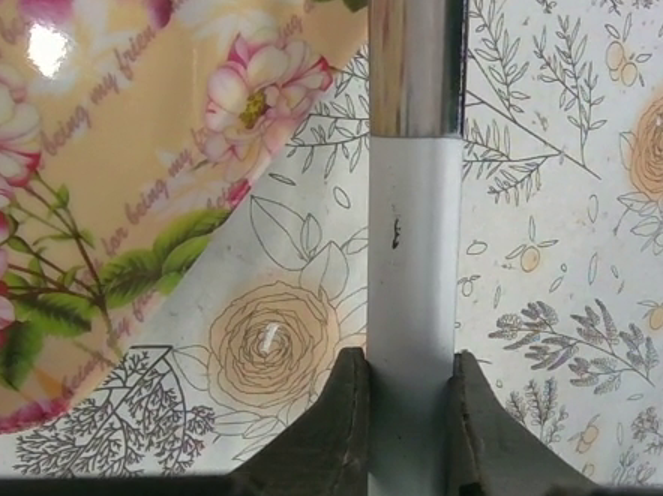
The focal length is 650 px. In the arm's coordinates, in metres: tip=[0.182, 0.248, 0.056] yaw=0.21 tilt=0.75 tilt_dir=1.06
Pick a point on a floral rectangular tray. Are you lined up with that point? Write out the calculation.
Floral rectangular tray: pixel (51, 78)
Spot straight below the gripper: (319, 300)
Gap right in the picture ~ -0.061 m
Gap up in the picture ~ 0.064 m
Picture right, in the arm's axes = (cos(yaw), sin(yaw)) = (cos(0.21), sin(0.21)) = (0.978, 0.208)
Picture up, in the arm's axes = (-sin(yaw), cos(yaw)) = (-0.208, 0.978)
Move = gap right * picture right + gap up * picture up = -0.061 * (0.978, 0.208) + 0.064 * (-0.208, 0.978) = (-0.073, 0.050) m
Target = tip + move = (0.182, 0.248) + (-0.073, 0.050) = (0.109, 0.298) m
Length of the move = sqrt((-0.073)**2 + 0.050**2) = 0.088 m
Lined up (within 0.02 m)? 0.088 >= 0.02, so no
